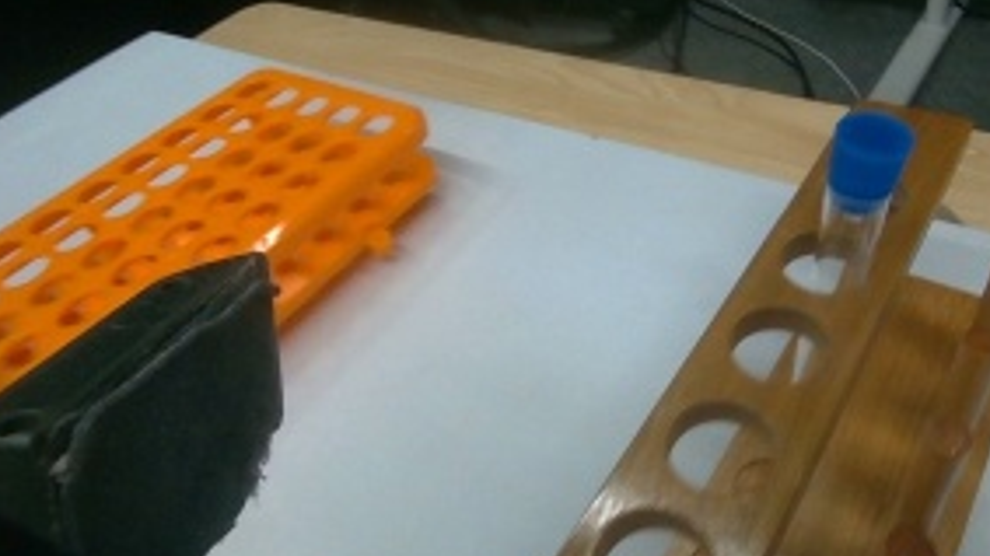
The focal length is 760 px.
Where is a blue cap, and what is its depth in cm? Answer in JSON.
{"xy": [872, 134], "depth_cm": 16.3}
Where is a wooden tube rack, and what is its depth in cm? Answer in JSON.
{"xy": [848, 375], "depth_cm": 16.8}
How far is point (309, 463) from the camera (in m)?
0.272
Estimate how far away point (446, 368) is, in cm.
29.5
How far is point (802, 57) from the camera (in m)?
1.604
